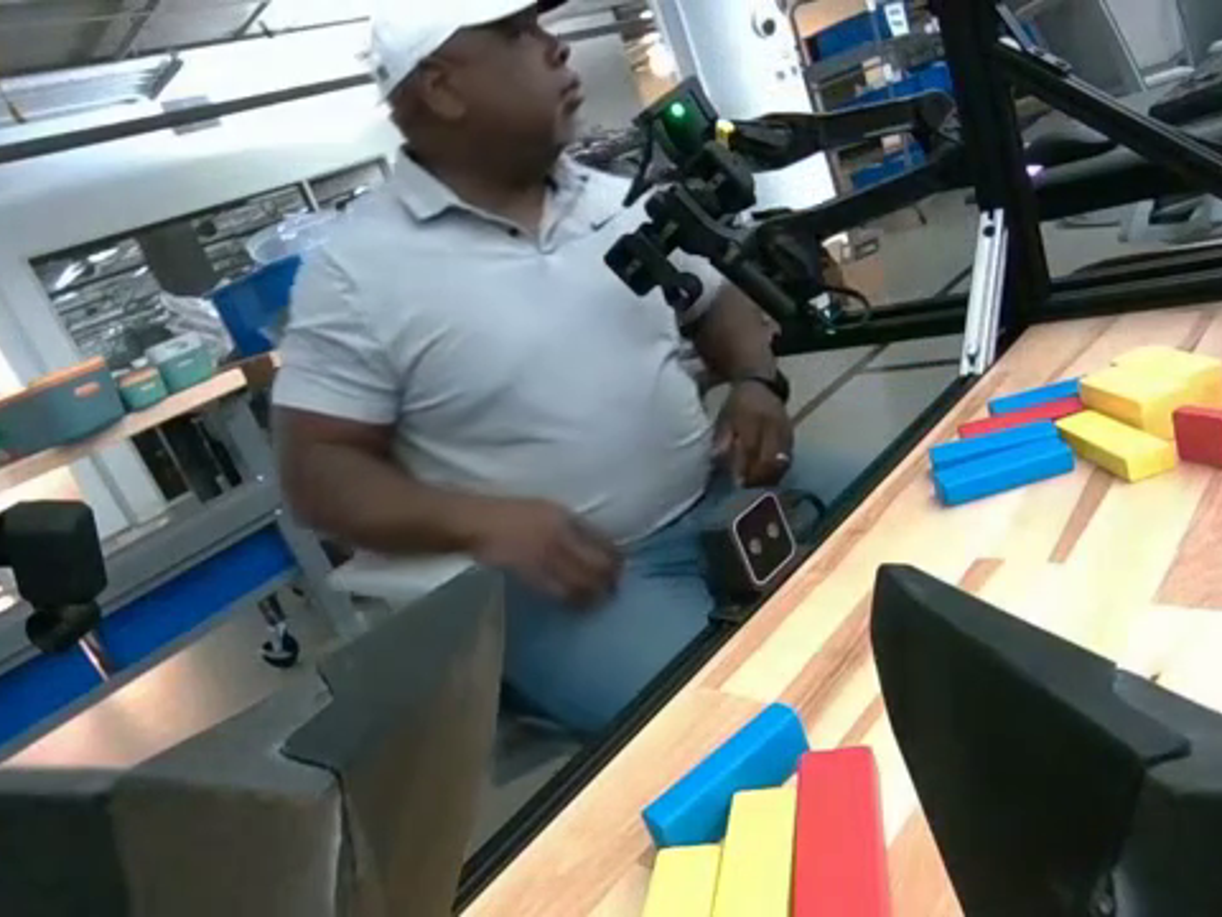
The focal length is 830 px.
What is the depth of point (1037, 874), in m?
0.072
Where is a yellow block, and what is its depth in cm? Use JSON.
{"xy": [754, 874], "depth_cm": 28.3}
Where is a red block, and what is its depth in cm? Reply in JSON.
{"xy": [838, 874], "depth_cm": 27.2}
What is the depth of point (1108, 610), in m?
0.349
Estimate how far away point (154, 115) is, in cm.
413.9
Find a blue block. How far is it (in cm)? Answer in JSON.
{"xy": [754, 762], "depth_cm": 33.3}
